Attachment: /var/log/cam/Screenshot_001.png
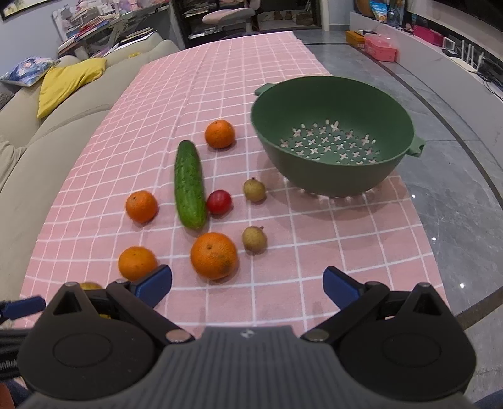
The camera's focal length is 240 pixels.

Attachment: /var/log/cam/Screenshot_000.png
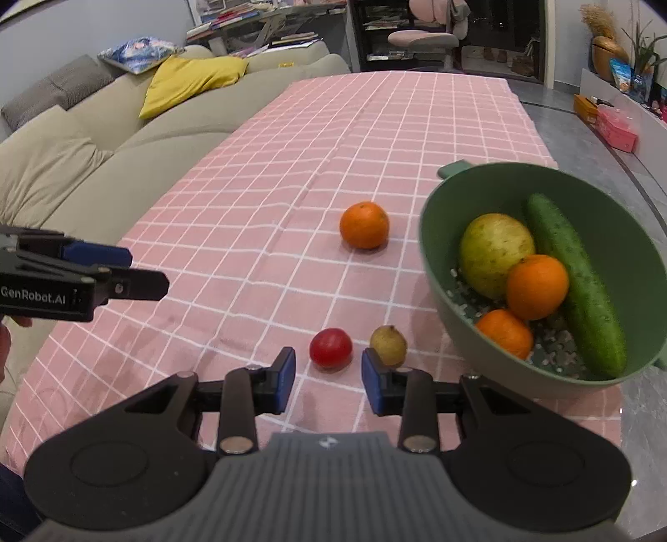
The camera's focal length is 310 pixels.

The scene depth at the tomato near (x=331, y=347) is 214 mm.
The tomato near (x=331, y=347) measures 31 mm across.
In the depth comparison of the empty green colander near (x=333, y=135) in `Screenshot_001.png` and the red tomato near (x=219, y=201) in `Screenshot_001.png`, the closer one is the red tomato.
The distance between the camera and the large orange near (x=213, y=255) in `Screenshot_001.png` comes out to 216 mm.
